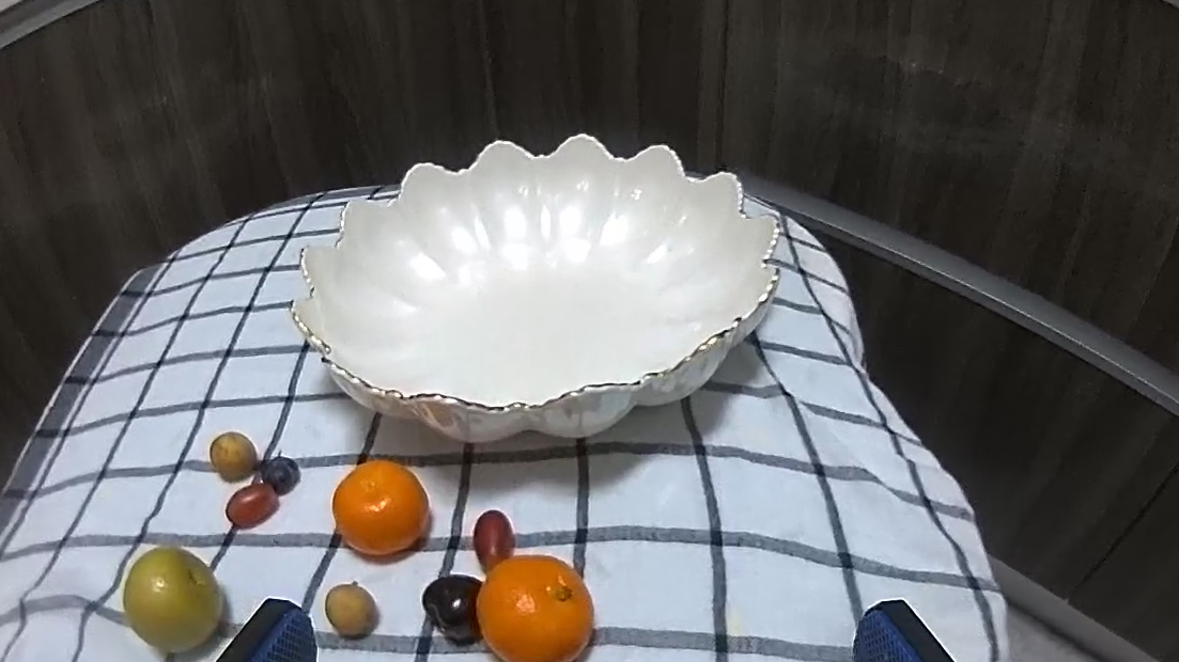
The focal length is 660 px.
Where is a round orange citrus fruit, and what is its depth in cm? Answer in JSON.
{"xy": [536, 604], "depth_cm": 23.3}
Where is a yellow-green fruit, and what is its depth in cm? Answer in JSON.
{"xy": [174, 604], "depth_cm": 23.1}
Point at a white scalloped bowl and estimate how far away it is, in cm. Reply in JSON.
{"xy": [560, 292], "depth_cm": 43.2}
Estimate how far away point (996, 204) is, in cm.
48.5
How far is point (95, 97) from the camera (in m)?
0.474
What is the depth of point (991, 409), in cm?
59.8
